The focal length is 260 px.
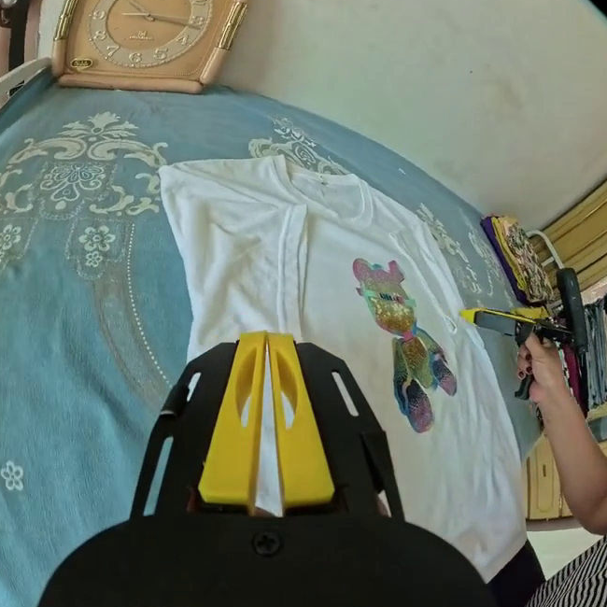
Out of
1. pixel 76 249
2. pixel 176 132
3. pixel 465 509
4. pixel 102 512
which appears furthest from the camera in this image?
pixel 176 132

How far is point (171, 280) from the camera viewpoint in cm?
34.6

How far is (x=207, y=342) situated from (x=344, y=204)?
0.526m

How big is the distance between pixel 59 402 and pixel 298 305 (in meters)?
0.372

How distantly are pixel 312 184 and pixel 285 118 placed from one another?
39.3 centimetres

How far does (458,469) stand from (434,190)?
4.175 ft

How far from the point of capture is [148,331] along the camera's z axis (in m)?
0.294

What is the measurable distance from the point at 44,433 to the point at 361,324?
0.514 metres

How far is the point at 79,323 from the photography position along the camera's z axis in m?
0.252

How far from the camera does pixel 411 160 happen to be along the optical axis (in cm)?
126.8

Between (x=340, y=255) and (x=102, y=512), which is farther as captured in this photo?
(x=340, y=255)

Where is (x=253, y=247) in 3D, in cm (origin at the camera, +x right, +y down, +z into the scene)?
(-8.6, -10.1, 45.5)

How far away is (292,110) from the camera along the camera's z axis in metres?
0.892

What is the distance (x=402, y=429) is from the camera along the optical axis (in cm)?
41.6

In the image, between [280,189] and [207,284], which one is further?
[280,189]

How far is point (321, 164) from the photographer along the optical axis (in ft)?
2.439

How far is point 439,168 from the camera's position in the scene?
4.366 feet

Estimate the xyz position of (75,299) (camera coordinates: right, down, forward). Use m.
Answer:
(-0.297, -0.017, 0.262)

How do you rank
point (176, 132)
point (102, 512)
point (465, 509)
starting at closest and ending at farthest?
point (102, 512), point (465, 509), point (176, 132)

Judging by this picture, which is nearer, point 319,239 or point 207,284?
point 207,284

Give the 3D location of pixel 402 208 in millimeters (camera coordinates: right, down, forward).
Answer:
(340, -327, 854)

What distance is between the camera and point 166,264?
0.355 meters

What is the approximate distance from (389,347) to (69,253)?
1.879 ft
